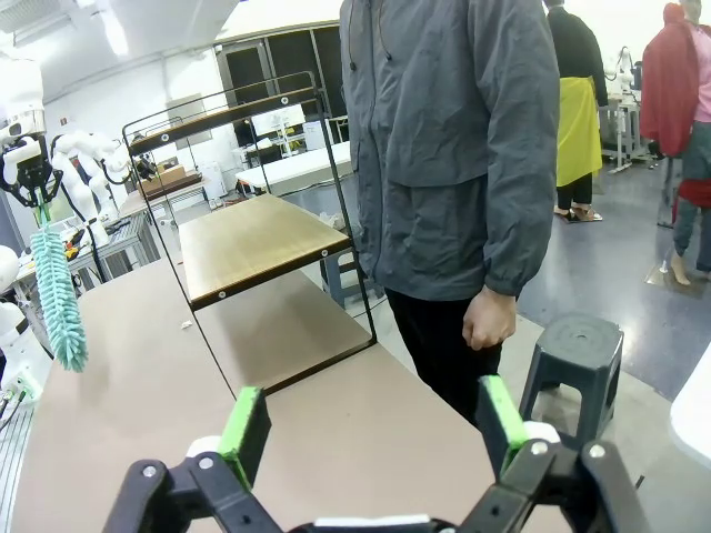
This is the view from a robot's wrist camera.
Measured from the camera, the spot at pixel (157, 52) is 4.64 m away.
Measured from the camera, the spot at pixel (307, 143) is 5.35 m away.
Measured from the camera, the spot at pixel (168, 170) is 2.39 m away.
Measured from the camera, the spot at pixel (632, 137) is 3.61 m away.
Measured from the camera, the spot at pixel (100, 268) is 2.01 m away.
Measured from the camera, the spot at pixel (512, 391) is 1.45 m away.
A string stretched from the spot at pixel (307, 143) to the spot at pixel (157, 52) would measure 2.69 m.
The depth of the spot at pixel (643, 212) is 2.50 m.
